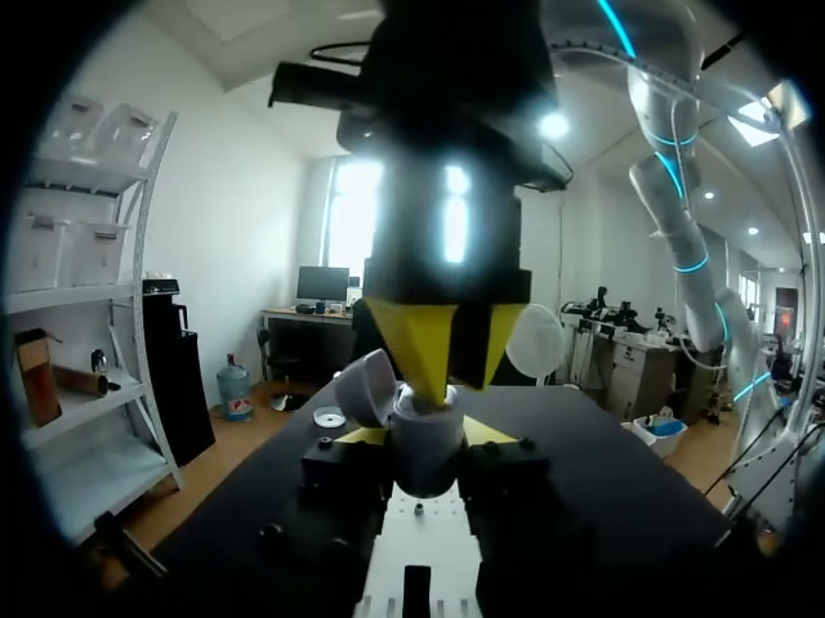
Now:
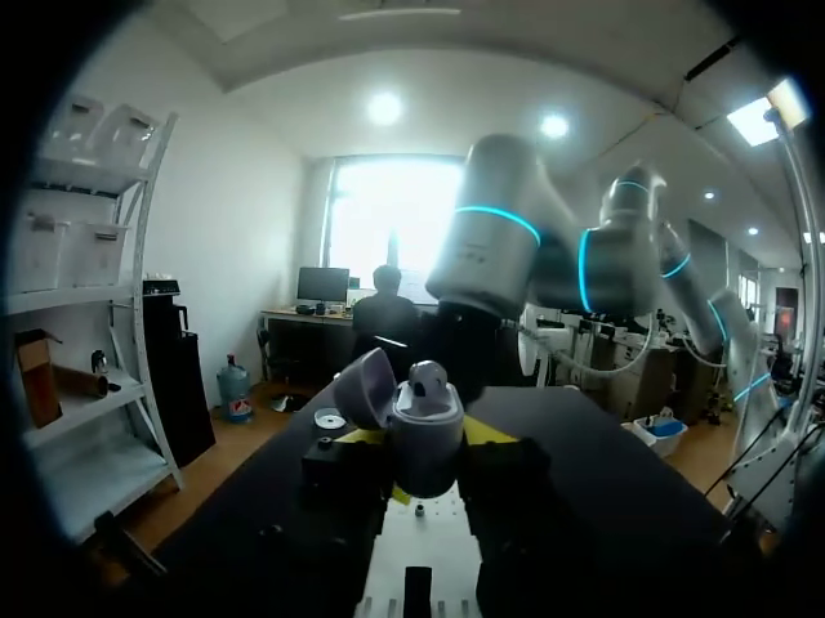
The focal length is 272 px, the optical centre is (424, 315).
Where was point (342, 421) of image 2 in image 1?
[342, 420]
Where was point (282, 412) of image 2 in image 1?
[282, 411]
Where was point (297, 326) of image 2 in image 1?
[296, 325]
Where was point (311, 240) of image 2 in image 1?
[310, 239]
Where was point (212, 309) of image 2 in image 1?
[211, 308]
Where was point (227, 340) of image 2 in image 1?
[227, 339]
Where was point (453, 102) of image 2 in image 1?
hidden
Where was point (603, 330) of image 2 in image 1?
[603, 329]
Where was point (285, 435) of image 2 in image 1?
[285, 435]
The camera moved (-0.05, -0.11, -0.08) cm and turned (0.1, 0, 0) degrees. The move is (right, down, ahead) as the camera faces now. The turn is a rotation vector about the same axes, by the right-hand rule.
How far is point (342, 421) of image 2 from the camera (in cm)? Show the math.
Match in image 1: (342, 420)
Lens distortion: too large to triangulate
Depth ≈ 46.6 cm
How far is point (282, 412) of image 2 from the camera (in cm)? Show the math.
Match in image 1: (282, 411)
Lens distortion: too large to triangulate
Depth ≈ 178.7 cm
